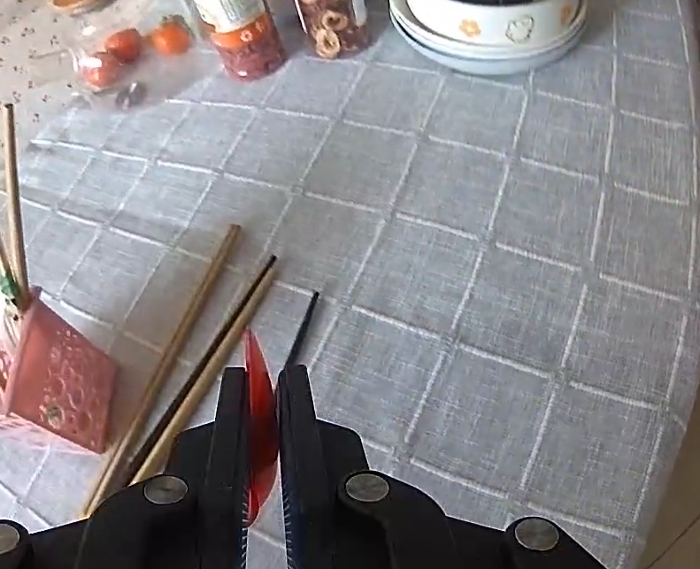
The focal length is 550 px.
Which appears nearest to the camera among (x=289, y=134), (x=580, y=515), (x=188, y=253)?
(x=580, y=515)

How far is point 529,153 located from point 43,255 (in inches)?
15.29

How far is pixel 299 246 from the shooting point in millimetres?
365

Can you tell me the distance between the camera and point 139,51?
0.505 m

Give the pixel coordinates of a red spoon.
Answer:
[257, 361]

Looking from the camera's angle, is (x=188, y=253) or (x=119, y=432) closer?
(x=119, y=432)

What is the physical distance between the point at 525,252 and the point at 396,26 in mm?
223

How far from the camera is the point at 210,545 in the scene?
0.069 metres

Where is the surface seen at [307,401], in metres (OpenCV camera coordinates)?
(-0.008, 0.023, 0.106)

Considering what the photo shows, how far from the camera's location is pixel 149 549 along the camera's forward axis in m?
0.066

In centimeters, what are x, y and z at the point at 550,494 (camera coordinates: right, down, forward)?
(10.9, 11.1, 26.2)

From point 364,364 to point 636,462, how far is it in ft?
0.558

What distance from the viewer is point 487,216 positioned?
34.9cm

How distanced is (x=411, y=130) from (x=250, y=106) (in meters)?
0.141

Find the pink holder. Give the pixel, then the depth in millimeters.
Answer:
[61,374], 279 millimeters

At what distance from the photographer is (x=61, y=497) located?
300mm

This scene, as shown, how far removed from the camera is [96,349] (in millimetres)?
318

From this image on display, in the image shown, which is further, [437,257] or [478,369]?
[437,257]

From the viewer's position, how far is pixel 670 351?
284 mm
